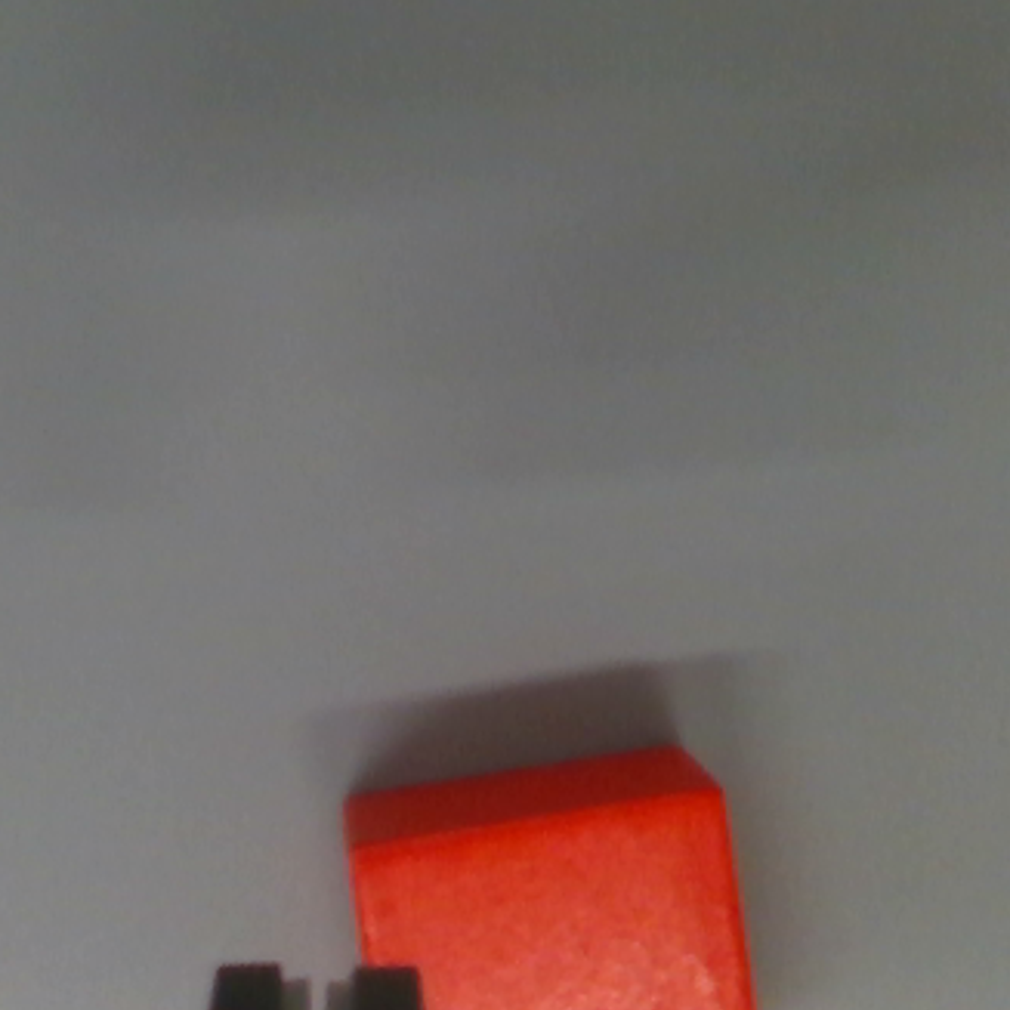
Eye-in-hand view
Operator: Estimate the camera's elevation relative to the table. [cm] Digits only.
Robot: 23.4
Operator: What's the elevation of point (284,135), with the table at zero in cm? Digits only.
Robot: 0.0
